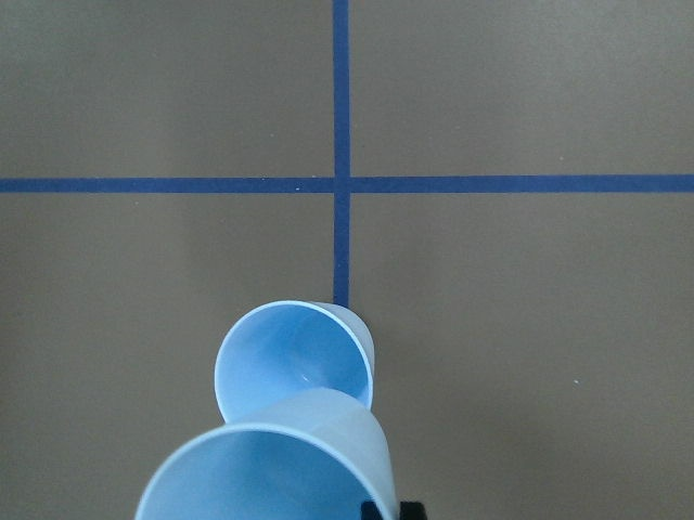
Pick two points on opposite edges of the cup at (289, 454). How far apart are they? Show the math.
True size ≈ 7.8 cm
Endpoints: (172, 454), (388, 454)
Apparent size = 388 - 172 = 216 px
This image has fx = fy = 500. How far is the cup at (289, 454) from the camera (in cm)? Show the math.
Depth = focal length * true size / apparent size = 500 * 7.8 / 216 = 18.1 cm
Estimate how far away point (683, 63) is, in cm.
27.5
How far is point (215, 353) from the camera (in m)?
0.329
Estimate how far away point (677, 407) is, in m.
0.280
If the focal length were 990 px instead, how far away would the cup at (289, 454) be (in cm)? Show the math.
Depth = focal length * true size / apparent size = 990 * 7.8 / 216 = 35.8 cm
